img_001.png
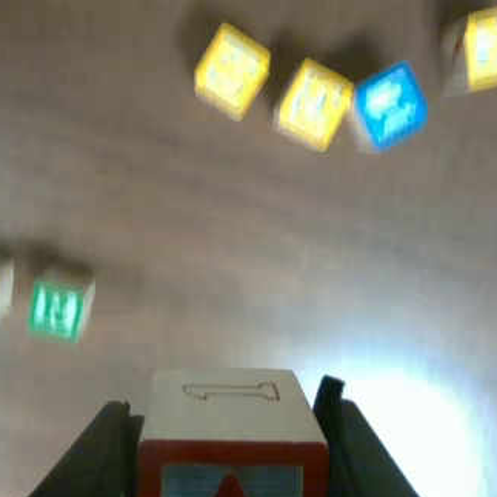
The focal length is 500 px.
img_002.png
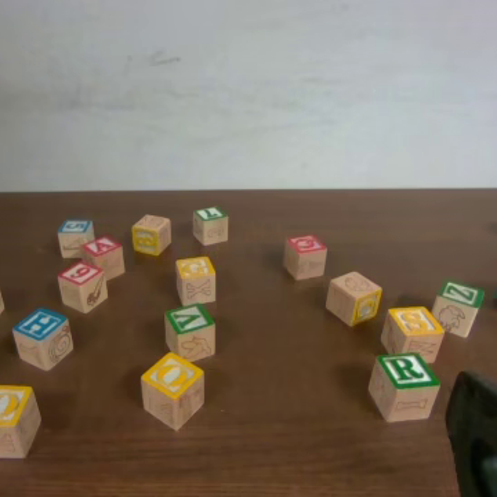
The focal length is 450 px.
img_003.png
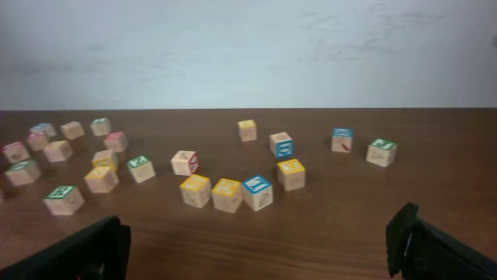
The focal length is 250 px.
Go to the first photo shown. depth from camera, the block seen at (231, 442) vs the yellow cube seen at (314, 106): closer
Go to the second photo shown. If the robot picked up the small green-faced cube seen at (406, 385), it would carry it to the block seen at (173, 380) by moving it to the left in the frame.
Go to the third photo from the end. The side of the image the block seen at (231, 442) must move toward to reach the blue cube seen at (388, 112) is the right.
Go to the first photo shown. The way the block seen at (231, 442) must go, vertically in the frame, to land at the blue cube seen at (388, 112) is up.
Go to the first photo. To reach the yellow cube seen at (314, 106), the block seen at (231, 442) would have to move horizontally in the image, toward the right.
